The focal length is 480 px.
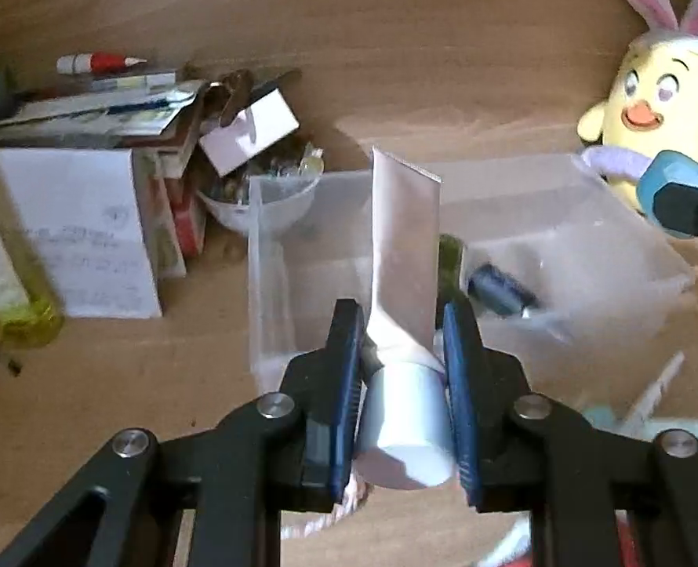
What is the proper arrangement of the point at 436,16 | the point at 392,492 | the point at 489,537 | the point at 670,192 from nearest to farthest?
the point at 670,192 < the point at 489,537 < the point at 392,492 < the point at 436,16

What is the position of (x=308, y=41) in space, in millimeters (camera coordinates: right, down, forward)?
(-38, -203, 373)

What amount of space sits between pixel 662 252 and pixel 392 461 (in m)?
0.27

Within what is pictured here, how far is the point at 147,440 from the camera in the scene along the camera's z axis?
7.3 centimetres

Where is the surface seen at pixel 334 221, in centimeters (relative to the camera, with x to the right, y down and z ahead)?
(-1.1, -4.6, 36.1)

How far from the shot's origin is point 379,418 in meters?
0.09

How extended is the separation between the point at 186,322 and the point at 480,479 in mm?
303

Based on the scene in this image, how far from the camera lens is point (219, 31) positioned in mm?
354

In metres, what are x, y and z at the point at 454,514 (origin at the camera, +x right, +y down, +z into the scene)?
(0.051, 0.124, 0.231)

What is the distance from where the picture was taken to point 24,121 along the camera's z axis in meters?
0.27

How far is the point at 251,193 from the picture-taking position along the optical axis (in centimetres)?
31.3

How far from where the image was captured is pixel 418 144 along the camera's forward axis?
0.46m

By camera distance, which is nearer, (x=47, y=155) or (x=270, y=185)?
(x=47, y=155)

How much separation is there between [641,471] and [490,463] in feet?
0.08

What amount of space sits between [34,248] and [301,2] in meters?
0.29

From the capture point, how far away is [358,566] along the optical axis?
0.699 feet

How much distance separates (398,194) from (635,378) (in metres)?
0.24

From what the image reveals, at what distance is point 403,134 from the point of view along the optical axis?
0.45m

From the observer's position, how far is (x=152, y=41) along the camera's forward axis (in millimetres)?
348

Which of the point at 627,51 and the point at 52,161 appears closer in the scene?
the point at 52,161

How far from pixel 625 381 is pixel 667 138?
0.22m

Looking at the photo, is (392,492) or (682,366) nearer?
(392,492)

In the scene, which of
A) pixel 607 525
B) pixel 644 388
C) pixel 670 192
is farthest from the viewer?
pixel 644 388
